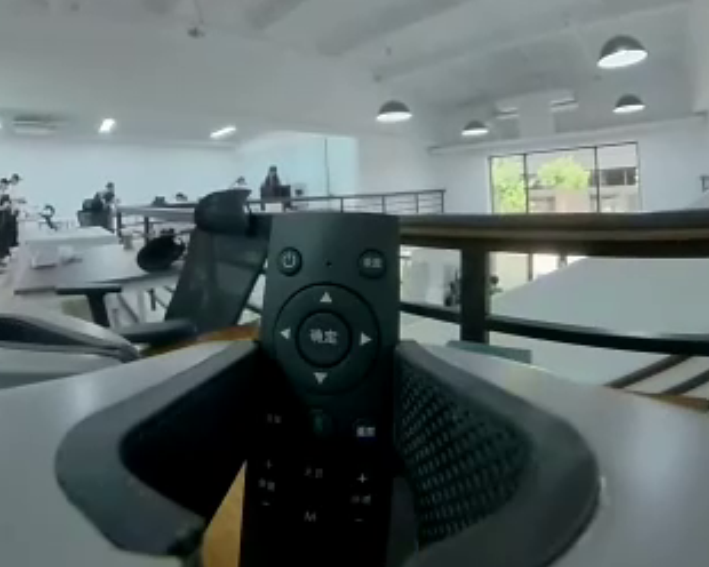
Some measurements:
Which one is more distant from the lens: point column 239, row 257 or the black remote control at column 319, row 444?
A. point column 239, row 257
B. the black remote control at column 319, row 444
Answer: A. point column 239, row 257
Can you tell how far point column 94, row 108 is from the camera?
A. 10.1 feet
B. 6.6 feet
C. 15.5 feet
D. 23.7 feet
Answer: A. 10.1 feet
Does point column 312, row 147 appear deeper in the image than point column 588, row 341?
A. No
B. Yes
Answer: B. Yes
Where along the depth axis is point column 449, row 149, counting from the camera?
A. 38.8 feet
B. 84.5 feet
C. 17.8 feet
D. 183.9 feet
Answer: C. 17.8 feet
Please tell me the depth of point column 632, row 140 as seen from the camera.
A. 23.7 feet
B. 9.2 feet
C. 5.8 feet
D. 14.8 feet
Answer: D. 14.8 feet
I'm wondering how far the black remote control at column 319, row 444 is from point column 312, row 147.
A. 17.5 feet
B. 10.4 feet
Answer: A. 17.5 feet
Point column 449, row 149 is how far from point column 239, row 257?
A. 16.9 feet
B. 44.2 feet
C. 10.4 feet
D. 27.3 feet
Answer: A. 16.9 feet
